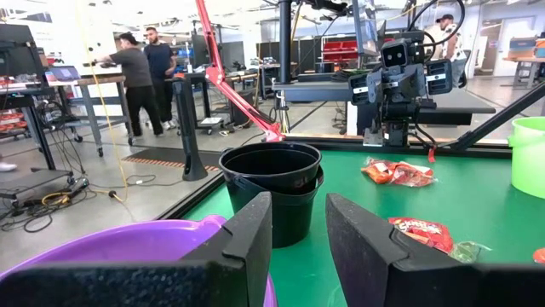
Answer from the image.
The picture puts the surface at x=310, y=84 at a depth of 3.7 feet.
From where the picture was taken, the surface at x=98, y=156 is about 12.0 feet away.
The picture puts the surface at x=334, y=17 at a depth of 4.5 feet.
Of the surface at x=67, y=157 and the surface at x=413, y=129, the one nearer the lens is the surface at x=413, y=129.
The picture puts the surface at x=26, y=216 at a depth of 7.5 feet.
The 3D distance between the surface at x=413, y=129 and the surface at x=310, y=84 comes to 1.5 feet.
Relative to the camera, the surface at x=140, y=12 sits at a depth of 15.4 feet.
